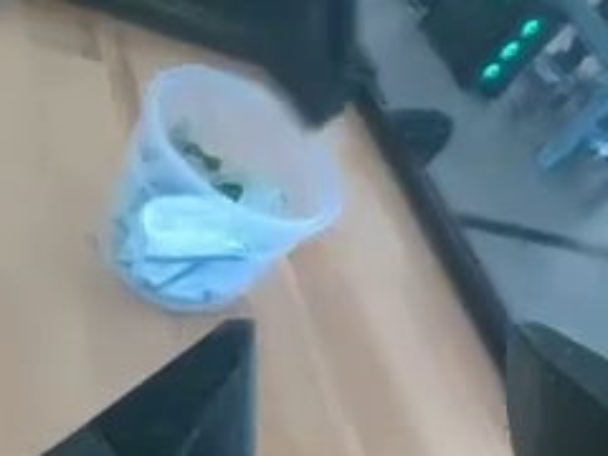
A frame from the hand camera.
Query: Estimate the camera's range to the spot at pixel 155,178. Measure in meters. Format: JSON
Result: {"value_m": 0.361}
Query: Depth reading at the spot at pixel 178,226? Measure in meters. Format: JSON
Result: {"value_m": 0.367}
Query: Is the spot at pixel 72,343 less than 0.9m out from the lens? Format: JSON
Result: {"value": true}
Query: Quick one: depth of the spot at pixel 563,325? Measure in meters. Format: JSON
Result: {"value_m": 2.549}
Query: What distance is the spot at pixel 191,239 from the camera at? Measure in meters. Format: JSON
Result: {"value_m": 0.371}
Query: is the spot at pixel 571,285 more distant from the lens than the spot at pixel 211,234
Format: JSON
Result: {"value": true}
